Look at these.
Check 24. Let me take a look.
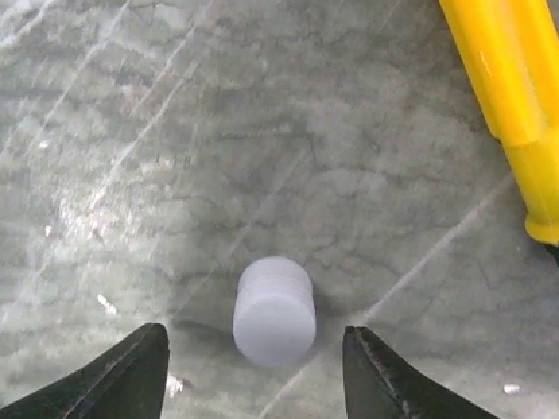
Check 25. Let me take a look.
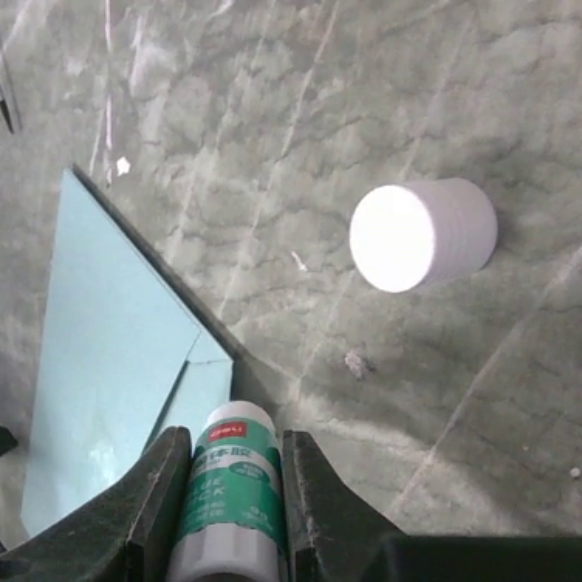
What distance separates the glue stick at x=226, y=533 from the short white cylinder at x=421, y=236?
Between the glue stick at x=226, y=533 and the short white cylinder at x=421, y=236, the distance is 6.0 centimetres.

